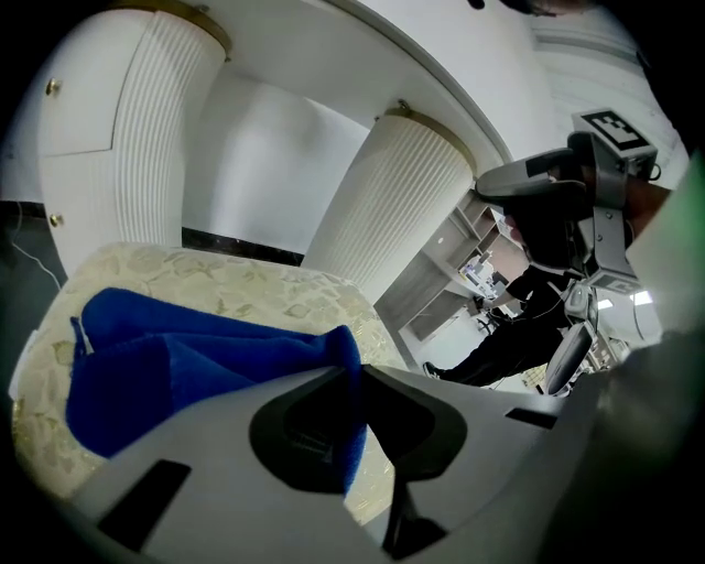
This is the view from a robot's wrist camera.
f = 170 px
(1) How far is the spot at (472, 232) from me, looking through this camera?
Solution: About 119.1cm.
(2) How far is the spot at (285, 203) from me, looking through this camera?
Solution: About 66.7cm.
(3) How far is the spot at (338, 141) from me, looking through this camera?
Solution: About 55.9cm.
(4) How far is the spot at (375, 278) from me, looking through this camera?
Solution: About 43.8cm.
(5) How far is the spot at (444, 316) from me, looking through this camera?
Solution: About 140.3cm.
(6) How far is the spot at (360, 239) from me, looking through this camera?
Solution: About 37.6cm.
